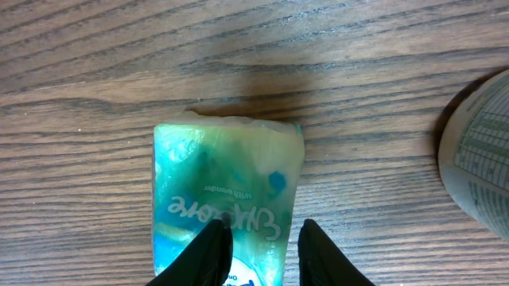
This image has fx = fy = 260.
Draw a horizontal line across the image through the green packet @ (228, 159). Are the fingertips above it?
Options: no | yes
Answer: no
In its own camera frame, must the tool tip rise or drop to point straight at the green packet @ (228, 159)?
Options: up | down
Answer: up
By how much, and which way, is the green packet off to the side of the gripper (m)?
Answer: Left: 0.008 metres
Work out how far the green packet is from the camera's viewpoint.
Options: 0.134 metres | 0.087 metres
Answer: 0.087 metres
